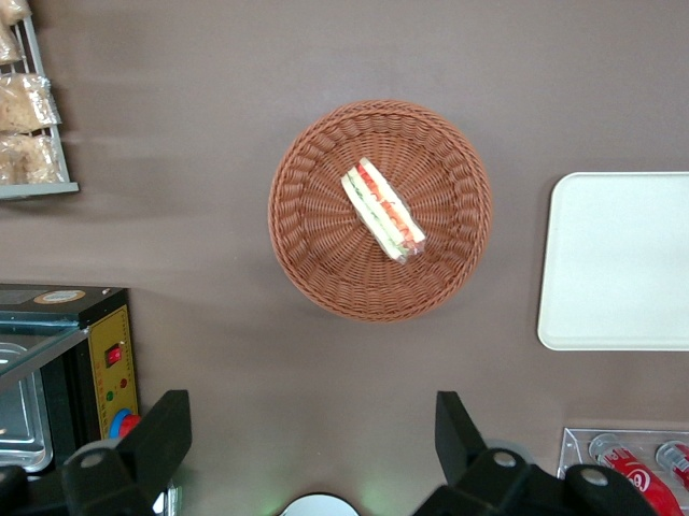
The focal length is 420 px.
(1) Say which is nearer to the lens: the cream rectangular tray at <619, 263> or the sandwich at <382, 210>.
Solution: The sandwich.
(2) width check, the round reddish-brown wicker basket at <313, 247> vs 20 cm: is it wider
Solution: Yes.
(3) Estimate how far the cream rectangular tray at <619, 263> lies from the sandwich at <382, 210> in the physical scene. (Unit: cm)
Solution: ~37.5 cm.
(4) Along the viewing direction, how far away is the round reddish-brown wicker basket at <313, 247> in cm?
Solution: ~60.0 cm.
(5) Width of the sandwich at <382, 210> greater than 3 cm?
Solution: Yes.
